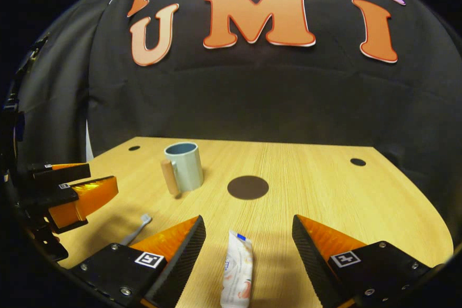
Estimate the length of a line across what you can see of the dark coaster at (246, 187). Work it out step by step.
Physical span ≈ 9.1 cm
Edges: (227, 187), (268, 187)
Span in pixels = 268 − 227 = 41 px
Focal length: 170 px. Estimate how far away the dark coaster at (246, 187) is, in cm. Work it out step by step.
Depth = focal length × physical span ÷ span in pixels = 170 × 9.1 ÷ 41 = 37.7 cm
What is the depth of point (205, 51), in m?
0.467
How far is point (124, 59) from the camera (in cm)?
52.4
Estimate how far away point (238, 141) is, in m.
0.628
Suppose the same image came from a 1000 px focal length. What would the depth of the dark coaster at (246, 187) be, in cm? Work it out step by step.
Depth = focal length × physical span ÷ span in pixels = 1000 × 9.1 ÷ 41 = 222.0 cm
